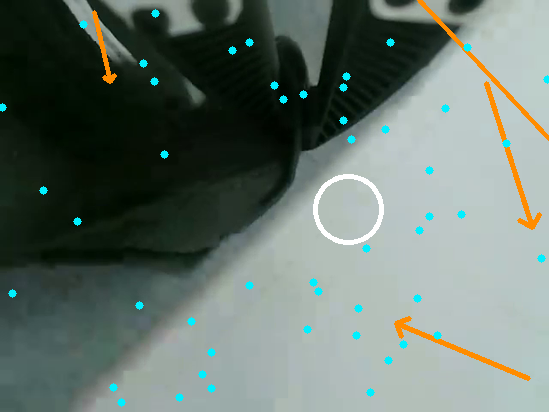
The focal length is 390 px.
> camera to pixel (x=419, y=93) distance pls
358 mm
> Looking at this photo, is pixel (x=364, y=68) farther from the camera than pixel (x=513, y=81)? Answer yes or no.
no
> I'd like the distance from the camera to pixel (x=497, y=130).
310 mm
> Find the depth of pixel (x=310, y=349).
256 mm
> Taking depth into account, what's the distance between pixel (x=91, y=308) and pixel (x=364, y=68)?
253 mm
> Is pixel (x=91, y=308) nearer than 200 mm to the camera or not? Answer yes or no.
no
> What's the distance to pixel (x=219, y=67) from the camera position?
94 mm
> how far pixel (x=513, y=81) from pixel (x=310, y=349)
280 mm
